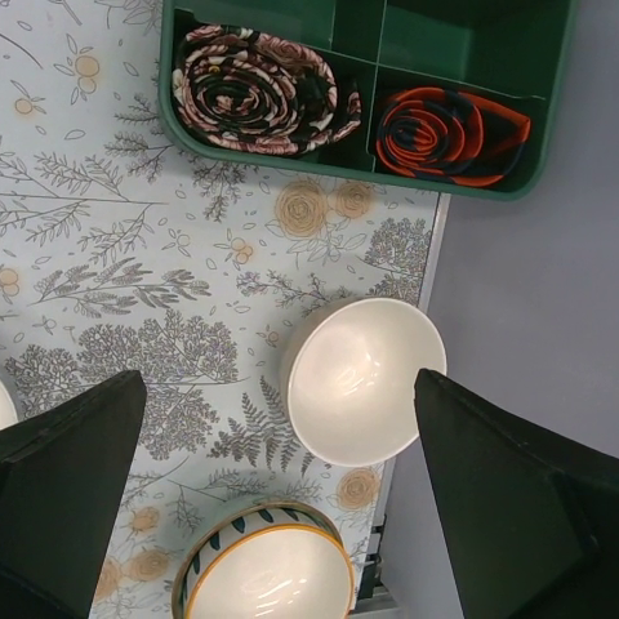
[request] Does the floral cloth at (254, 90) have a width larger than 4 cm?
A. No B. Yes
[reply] B. Yes
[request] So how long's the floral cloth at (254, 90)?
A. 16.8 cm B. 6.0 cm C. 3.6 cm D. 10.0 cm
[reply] D. 10.0 cm
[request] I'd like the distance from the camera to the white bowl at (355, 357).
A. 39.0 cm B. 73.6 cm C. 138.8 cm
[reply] A. 39.0 cm
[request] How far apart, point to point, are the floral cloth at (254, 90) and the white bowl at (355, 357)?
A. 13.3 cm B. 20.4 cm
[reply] B. 20.4 cm
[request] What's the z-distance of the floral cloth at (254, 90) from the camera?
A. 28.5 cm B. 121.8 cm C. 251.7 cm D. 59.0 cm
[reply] A. 28.5 cm
